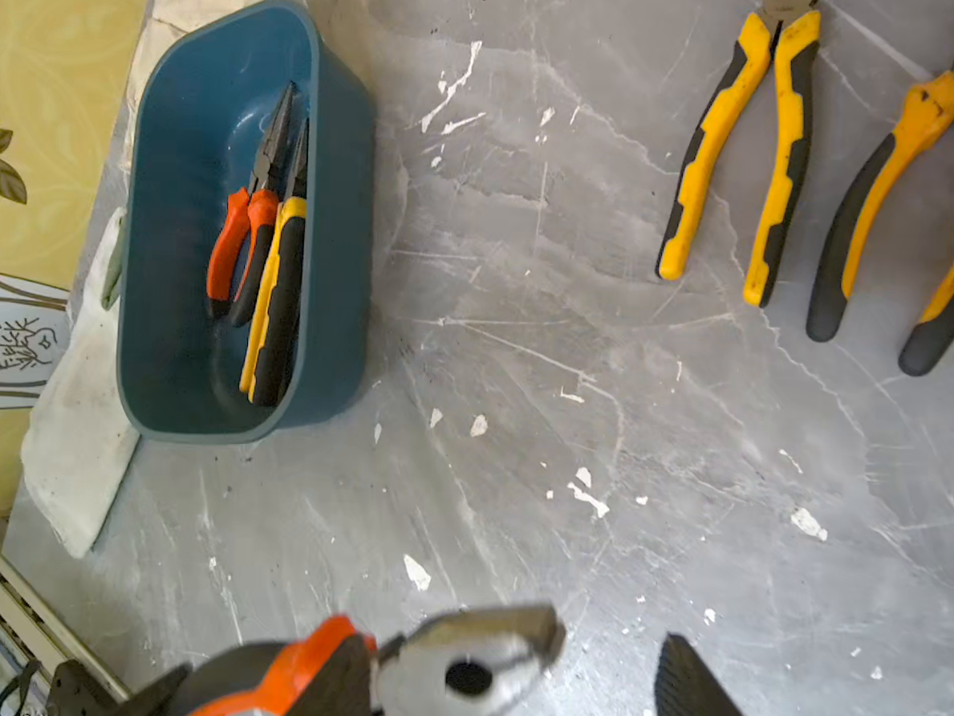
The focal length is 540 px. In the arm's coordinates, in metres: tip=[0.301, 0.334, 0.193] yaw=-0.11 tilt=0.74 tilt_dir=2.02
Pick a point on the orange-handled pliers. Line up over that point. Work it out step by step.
Orange-handled pliers: at (252, 211)
Going straight down, the gripper lands at: (556, 621)
Offset right in the image: about -0.263 m
Offset up in the image: about 0.177 m
Image right, in the arm's axes = (cos(yaw), sin(yaw)) = (cos(-0.11), sin(-0.11)) = (0.994, -0.110)
Image up, in the arm's axes = (-sin(yaw), cos(yaw)) = (0.110, 0.994)
Move = offset right * image right + offset up * image up = -0.263 * (0.994, -0.110) + 0.177 * (0.110, 0.994) = (-0.242, 0.205) m
Goal = tip + move = (0.301, 0.334) + (-0.242, 0.205) = (0.059, 0.539) m
Distance to move = sqrt((-0.242)^2 + 0.205^2) = 0.317 m
Already lined up (within 0.02 m)? 0.317 >= 0.02, so no
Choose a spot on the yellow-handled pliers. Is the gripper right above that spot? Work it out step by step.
Yellow-handled pliers: at (781, 30)
Going straight down, the gripper lands at: (556, 621)
Offset right in the image: about 0.058 m
Offset up in the image: about 0.209 m
Image right, in the arm's axes = (cos(yaw), sin(yaw)) = (cos(-0.11), sin(-0.11)) = (0.994, -0.110)
Image up, in the arm's axes = (-sin(yaw), cos(yaw)) = (0.110, 0.994)
Move = offset right * image right + offset up * image up = 0.058 * (0.994, -0.110) + 0.209 * (0.110, 0.994) = (0.081, 0.201) m
Goal = tip + move = (0.301, 0.334) + (0.081, 0.201) = (0.382, 0.535) m
Distance to move = sqrt(0.081^2 + 0.201^2) = 0.217 m
Lined up (within 0.02 m)? 0.217 >= 0.02, so no
